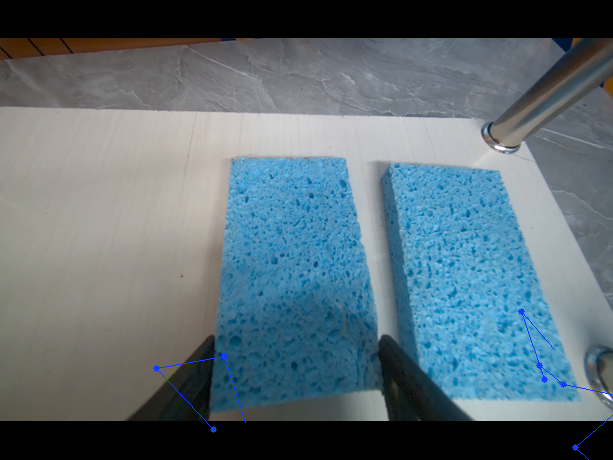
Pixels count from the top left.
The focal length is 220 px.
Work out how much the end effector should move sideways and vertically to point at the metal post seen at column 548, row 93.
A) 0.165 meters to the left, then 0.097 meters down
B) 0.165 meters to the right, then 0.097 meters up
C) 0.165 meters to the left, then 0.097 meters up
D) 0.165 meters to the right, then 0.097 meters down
B) 0.165 meters to the right, then 0.097 meters up

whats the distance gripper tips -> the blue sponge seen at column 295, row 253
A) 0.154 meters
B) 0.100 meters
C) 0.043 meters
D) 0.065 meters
C) 0.043 meters

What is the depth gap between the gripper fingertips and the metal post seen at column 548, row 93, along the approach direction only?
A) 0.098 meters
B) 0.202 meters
A) 0.098 meters

